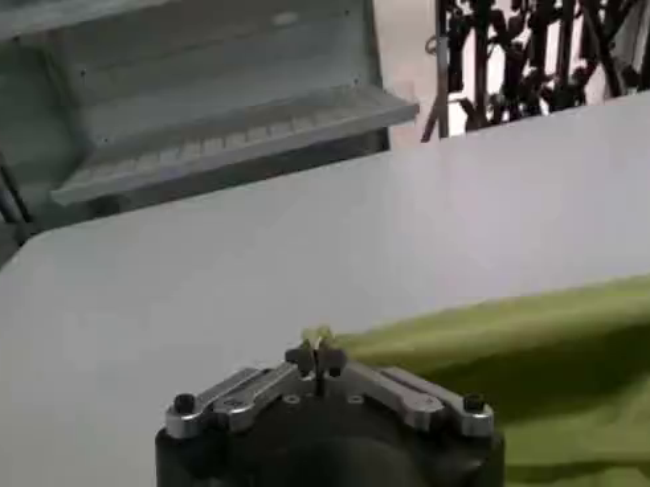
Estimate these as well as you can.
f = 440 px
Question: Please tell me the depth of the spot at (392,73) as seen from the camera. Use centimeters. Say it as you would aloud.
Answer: one hundred thirty-eight centimetres

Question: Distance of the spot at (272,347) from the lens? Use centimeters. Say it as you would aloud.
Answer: thirty-two centimetres

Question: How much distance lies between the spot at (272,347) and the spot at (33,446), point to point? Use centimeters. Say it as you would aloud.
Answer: seventeen centimetres

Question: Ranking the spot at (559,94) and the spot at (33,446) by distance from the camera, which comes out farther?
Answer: the spot at (559,94)

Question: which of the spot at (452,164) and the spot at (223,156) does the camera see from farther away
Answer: the spot at (223,156)

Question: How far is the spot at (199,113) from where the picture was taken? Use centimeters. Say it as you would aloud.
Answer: one hundred thirty-one centimetres

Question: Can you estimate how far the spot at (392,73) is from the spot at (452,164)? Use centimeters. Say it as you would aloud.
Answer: ninety-two centimetres

